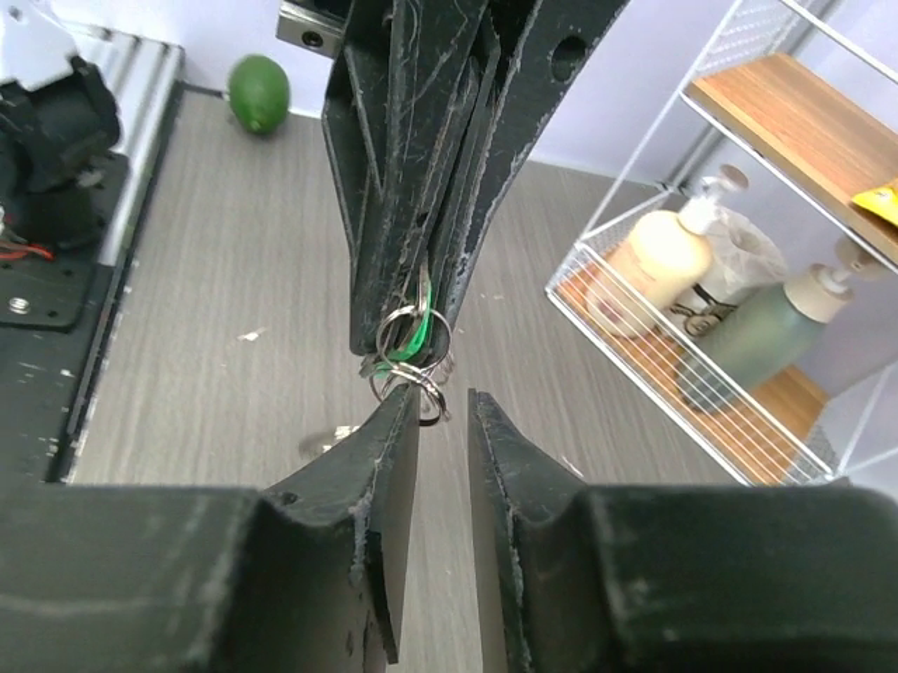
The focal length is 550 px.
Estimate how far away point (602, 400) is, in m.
0.528
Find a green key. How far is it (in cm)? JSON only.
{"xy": [409, 349], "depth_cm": 13.3}
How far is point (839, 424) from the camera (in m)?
0.563
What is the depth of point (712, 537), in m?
0.033
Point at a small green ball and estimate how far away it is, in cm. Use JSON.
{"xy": [256, 91], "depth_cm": 55.7}
